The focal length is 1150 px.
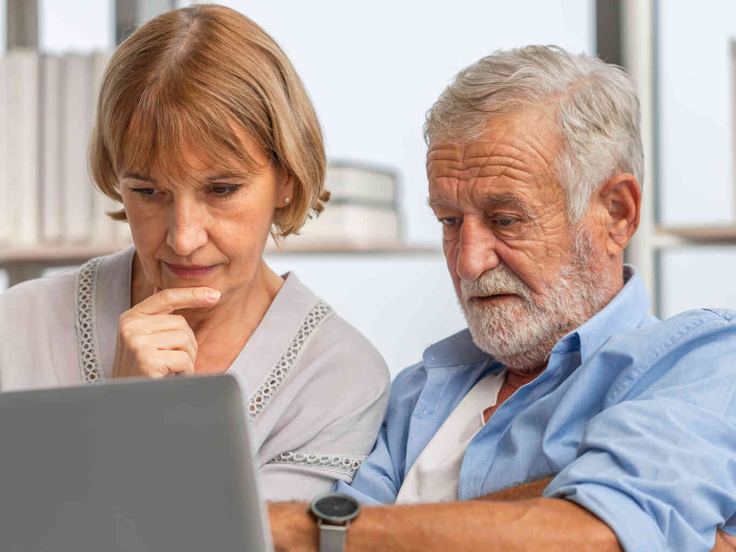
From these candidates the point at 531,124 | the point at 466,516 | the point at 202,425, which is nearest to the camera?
the point at 202,425

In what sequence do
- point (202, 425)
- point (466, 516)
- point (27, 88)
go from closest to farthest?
1. point (202, 425)
2. point (466, 516)
3. point (27, 88)

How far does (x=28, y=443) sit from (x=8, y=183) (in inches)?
67.3

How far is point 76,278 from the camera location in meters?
1.54

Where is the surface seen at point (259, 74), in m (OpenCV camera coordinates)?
(-0.13, -0.24, 1.37)

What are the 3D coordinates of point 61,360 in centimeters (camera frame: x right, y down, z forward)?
(-39, 11, 145)

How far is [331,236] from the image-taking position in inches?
93.8

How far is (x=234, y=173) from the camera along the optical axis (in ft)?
4.43

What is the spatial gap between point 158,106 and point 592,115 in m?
0.51

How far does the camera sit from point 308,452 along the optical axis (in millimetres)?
1381

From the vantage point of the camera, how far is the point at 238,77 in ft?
4.44

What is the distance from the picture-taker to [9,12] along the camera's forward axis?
9.06 ft

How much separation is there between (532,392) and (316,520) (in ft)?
1.29

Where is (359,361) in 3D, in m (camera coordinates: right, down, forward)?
(-0.01, 0.11, 1.47)

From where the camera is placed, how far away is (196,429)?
0.85 metres

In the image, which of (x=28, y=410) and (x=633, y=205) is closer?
(x=28, y=410)

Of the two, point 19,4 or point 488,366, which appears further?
point 19,4

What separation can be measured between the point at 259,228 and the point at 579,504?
1.84ft

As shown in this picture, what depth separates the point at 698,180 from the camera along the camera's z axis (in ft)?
8.22

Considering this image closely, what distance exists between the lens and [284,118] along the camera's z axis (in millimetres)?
1383

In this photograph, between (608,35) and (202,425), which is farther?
(608,35)

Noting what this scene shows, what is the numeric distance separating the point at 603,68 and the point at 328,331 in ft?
1.58

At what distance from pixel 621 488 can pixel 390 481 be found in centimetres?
40
